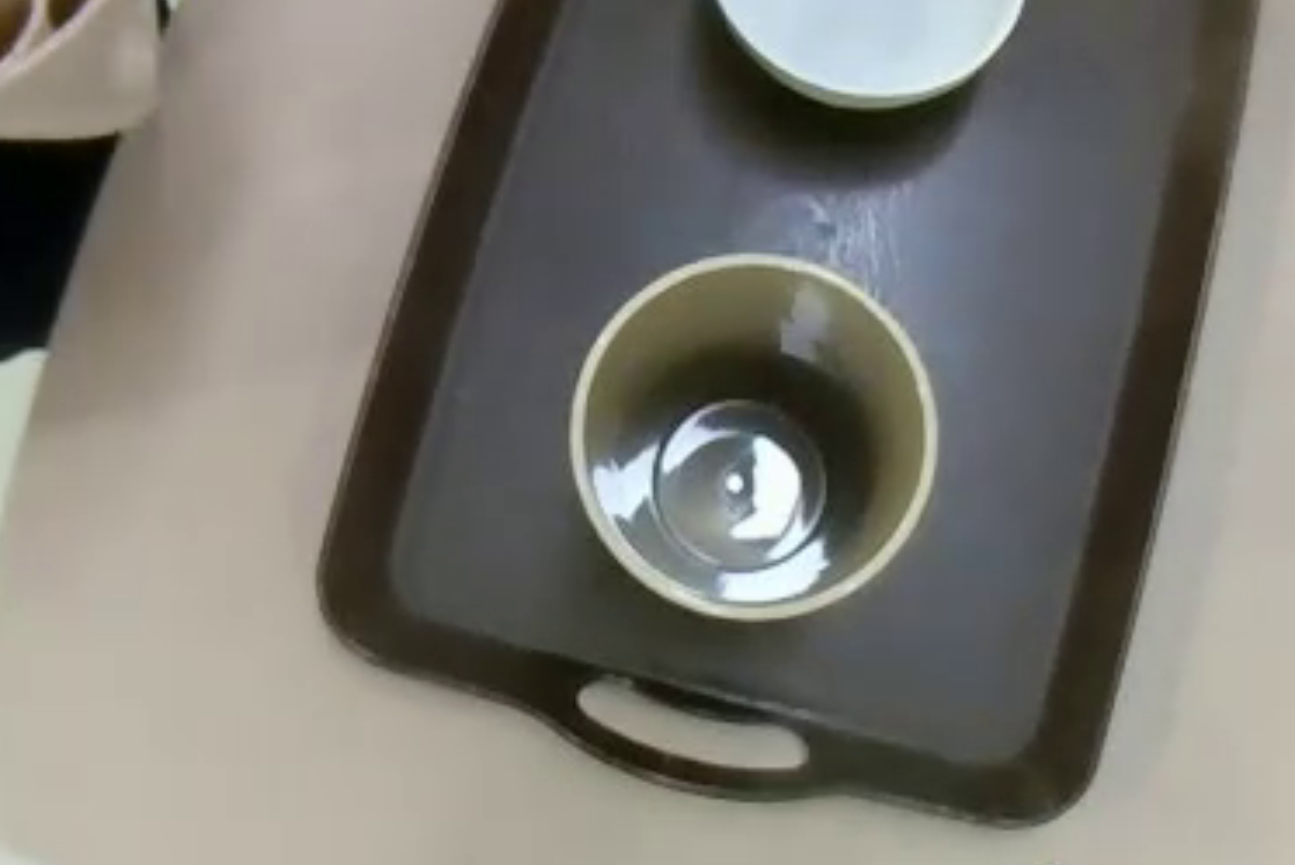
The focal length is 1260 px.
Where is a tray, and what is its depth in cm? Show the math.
Position in the image: (1029, 213)
Edges: (437, 181), (1185, 368)
Size in the image = √((1185 - 437)² + (368 - 181)²) = 771 px
Physical size ≈ 28.5 cm
Depth = focal length · physical size / size in the image = 1260 · 28.5 / 771 = 46.6 cm
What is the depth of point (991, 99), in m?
0.472
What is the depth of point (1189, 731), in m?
0.472
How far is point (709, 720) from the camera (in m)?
0.456
